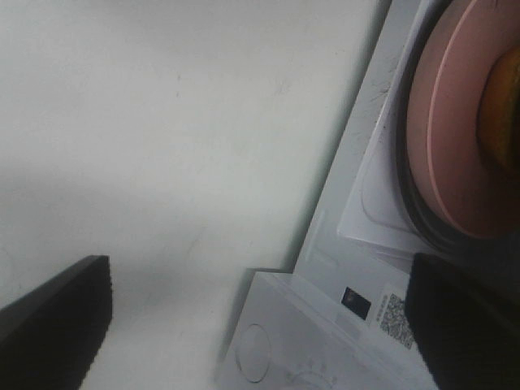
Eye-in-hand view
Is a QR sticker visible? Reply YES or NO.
YES
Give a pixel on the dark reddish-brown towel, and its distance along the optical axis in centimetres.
I can't find the dark reddish-brown towel in this picture.
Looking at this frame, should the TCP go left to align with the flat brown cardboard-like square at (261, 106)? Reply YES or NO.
This photo doesn't show any flat brown cardboard-like square.
